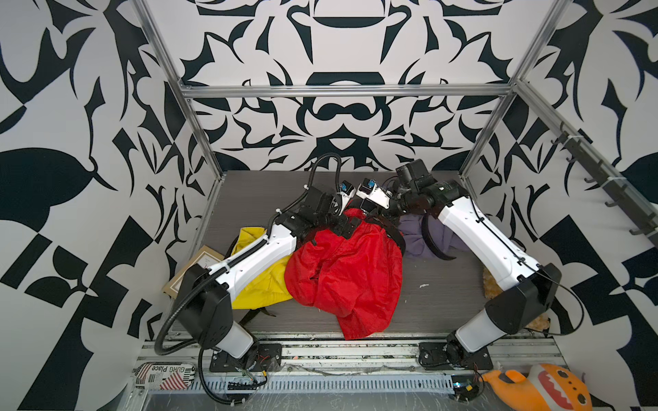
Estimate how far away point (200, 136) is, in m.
1.08
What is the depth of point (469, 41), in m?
0.83
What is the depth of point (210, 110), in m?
1.01
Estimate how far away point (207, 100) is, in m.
0.99
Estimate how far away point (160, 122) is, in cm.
85.6
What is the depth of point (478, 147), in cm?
112.6
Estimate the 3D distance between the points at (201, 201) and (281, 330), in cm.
68.0
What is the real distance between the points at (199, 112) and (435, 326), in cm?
113.7
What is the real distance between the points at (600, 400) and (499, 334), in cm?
44.4
